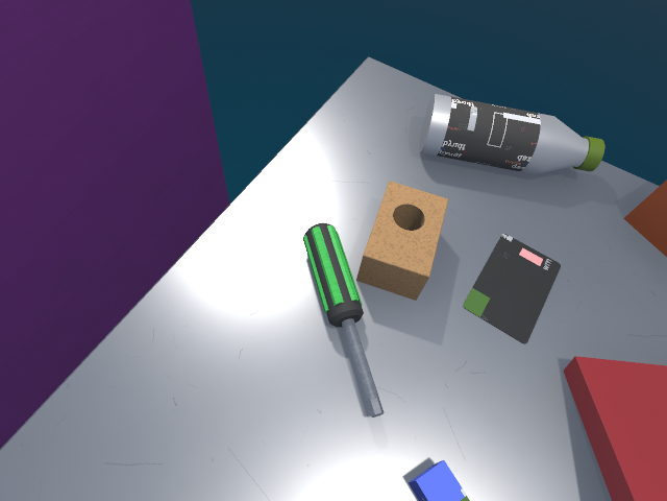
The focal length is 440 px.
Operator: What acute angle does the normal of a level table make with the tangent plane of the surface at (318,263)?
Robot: 37 degrees
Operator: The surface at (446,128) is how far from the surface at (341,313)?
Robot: 19.2 centimetres
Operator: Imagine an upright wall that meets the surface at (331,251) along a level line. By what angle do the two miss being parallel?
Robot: 83 degrees
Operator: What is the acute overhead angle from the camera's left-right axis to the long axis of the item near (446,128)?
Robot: 10 degrees
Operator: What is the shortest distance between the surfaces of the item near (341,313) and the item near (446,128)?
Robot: 11.9 centimetres
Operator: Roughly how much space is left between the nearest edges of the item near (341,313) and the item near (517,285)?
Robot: 8.3 centimetres
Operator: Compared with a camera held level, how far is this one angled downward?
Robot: 59 degrees
